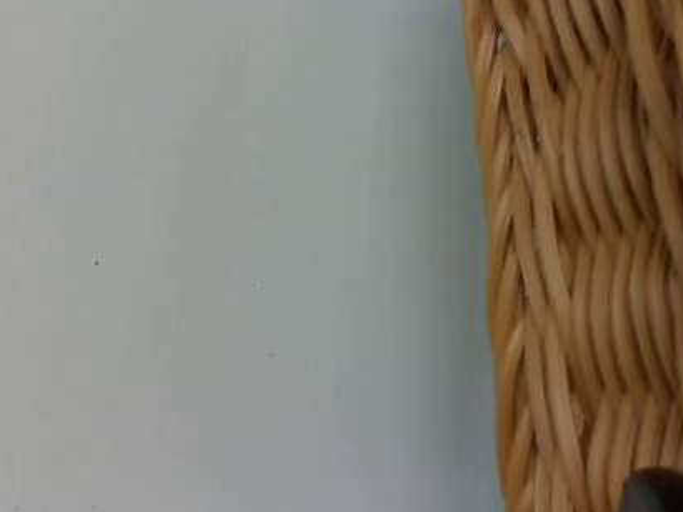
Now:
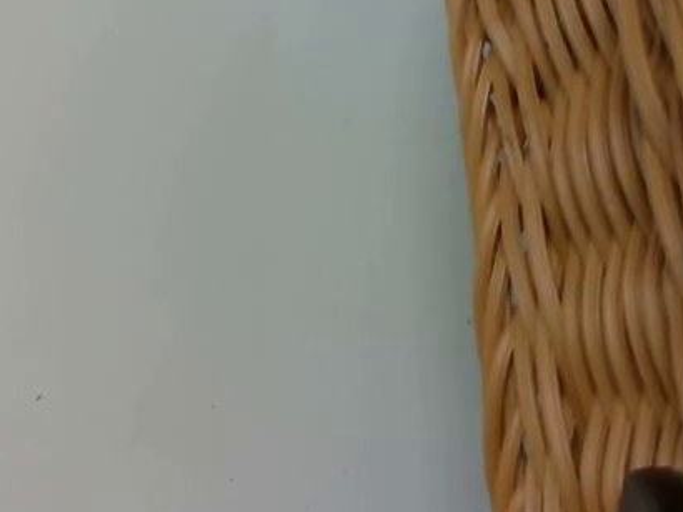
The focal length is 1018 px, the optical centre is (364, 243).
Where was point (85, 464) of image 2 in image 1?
[142, 332]
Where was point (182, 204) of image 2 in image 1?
[233, 89]
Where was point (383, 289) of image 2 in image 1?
[417, 187]
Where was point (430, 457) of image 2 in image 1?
[455, 350]
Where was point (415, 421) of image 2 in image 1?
[442, 314]
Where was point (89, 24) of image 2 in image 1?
out of view
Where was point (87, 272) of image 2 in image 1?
[144, 149]
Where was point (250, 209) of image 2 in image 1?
[296, 99]
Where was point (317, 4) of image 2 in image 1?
out of view
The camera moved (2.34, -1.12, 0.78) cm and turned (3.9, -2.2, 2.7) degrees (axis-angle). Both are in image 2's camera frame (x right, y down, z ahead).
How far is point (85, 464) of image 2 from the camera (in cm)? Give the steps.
In image 1: (142, 332)
Lens distortion: small
Without the rotation = (142, 332) rotated by (-3.9, 2.2, -2.7) degrees = (187, 411)
Shift in x = 187 − 85 = 102 px
Pixels from centre = 187 − 364 = -177 px
Depth = (focal length × move right − pixels from centre × move ahead) ÷ shift = (1018 × 2.34 − (-177) × 0.78) ÷ 102 = (2382.12 − (-138.06)) ÷ 102 = 2520.18 ÷ 102 = 24.7 cm
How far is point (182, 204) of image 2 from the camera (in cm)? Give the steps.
In image 1: (233, 89)
Lens distortion: small
Without the rotation = (233, 89) rotated by (-3.9, 2.2, -2.7) degrees = (268, 165)
Shift in x = 268 − 182 = 86 px
Pixels from centre = 268 − 364 = -96 px
Depth = (focal length × move right − pixels from centre × move ahead) ÷ shift = (1018 × 2.34 − (-96) × 0.78) ÷ 86 = (2382.12 − (-74.88)) ÷ 86 = 2457 ÷ 86 = 28.6 cm
